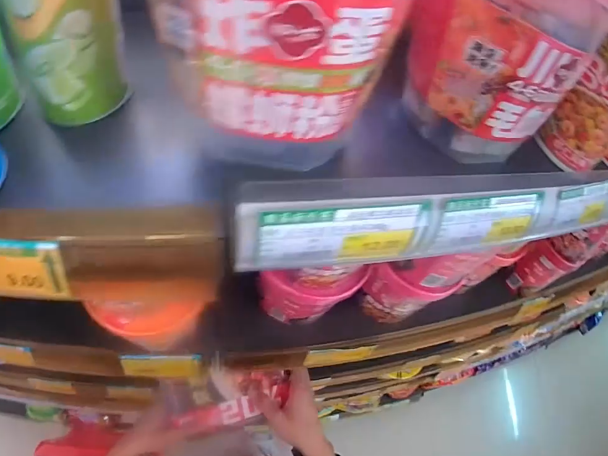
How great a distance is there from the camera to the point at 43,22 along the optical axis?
0.441ft

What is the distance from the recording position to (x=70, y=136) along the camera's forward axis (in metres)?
0.201

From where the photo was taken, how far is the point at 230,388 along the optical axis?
1.590ft

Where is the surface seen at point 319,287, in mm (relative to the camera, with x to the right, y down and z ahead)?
(15, 53, 338)

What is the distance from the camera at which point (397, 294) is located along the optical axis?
1.248ft

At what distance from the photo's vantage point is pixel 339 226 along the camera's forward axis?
176 mm

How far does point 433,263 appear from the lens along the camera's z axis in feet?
1.056

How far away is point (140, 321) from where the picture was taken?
274mm

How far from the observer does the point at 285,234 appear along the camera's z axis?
172mm

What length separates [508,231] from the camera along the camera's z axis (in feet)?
0.722
